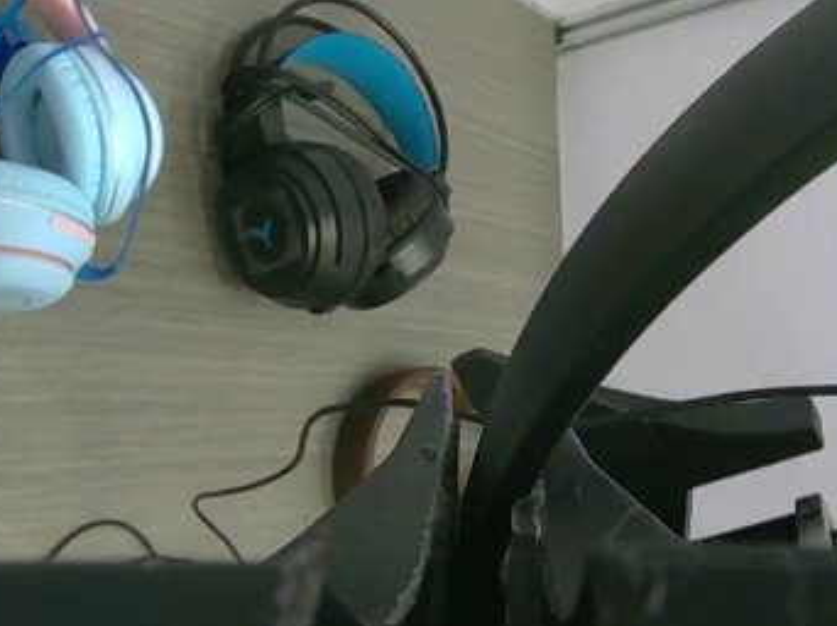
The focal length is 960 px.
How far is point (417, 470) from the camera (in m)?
0.105
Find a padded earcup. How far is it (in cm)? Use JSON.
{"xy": [84, 123], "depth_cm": 44.2}
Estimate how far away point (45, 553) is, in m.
0.474
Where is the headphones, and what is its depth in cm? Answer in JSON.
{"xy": [319, 233], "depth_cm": 54.0}
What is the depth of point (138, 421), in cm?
52.6
